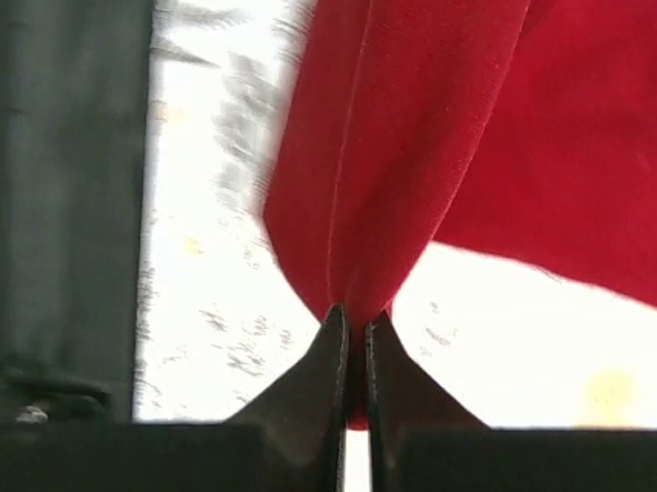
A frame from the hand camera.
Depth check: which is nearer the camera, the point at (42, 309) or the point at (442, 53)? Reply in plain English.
The point at (442, 53) is nearer the lens.
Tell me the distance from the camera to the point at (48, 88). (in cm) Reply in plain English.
Around 28.3 centimetres.
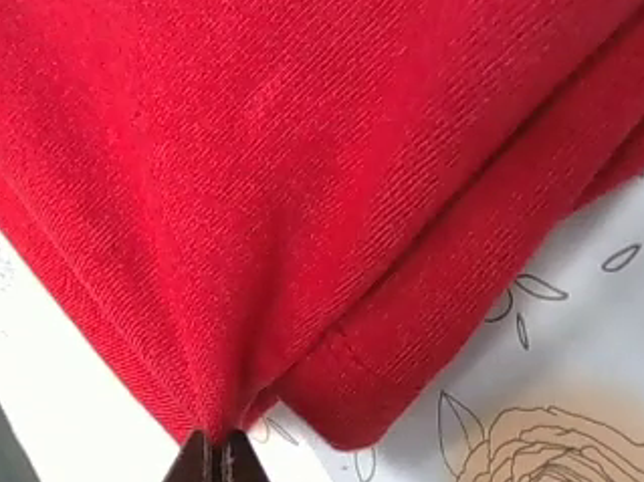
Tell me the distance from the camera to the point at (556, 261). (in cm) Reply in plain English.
Around 11.2 centimetres.
